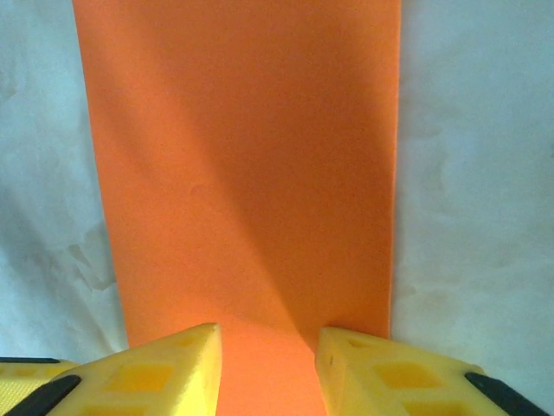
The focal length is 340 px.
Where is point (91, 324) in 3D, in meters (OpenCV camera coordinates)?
(-0.083, 0.051, 0.151)

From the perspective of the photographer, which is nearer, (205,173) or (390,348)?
(390,348)

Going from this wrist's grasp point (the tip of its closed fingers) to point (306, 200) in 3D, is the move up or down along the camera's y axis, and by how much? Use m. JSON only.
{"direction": "up", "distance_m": 0.038}

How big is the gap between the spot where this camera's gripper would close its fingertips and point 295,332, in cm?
0.5

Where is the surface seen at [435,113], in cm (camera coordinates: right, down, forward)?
(3.0, -1.9, 6.5)

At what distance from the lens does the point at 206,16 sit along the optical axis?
8.4 cm

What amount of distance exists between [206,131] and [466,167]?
0.064 m

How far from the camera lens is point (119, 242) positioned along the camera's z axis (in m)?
0.124

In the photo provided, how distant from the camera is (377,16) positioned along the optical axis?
0.214ft

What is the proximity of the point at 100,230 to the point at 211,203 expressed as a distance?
58 millimetres

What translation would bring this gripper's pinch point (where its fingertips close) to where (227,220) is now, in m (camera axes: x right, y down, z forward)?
(-0.015, -0.033, 0.004)

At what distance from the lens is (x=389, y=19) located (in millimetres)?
64

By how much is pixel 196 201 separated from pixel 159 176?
1.6 centimetres

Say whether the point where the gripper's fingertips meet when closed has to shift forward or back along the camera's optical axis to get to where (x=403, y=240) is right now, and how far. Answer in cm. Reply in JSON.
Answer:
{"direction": "back", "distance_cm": 1.9}

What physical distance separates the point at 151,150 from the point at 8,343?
193 millimetres

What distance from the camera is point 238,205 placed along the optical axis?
3.70 inches

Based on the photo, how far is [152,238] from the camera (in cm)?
11.5

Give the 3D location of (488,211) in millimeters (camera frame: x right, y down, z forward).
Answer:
(40, 0, 65)

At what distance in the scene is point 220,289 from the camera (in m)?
0.106

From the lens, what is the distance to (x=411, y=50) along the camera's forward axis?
0.064 metres

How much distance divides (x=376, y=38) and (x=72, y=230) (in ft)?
0.439

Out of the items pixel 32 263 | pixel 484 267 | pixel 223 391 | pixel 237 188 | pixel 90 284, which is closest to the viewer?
pixel 484 267

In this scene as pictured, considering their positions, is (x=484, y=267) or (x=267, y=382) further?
(x=267, y=382)

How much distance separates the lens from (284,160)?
0.083 metres

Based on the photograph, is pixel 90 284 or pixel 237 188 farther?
pixel 90 284

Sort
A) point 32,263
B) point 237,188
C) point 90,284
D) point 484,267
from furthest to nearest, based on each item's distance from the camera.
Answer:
point 32,263 → point 90,284 → point 237,188 → point 484,267

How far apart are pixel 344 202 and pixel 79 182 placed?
0.340 feet
